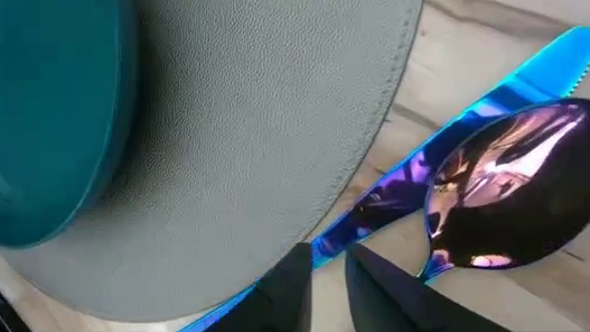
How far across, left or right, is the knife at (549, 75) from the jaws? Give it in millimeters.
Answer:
Roughly 71 mm to the right.
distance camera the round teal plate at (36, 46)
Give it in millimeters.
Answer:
It's about 209 mm away.
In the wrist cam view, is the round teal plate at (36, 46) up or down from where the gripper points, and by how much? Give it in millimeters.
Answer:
62 mm up in the tool frame.
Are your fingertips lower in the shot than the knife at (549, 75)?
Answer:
Yes.
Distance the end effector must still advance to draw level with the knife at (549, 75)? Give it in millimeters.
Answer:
Approx. 25 mm.
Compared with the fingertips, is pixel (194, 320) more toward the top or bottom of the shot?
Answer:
Pixel (194, 320) is closer to the bottom edge than the fingertips.
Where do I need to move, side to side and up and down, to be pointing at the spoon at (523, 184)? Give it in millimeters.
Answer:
Shift 56 mm to the right and 22 mm up.
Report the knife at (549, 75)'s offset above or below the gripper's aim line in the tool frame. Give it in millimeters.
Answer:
I'd say 51 mm up.
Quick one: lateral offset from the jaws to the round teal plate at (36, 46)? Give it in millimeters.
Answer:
Approximately 161 mm to the left.
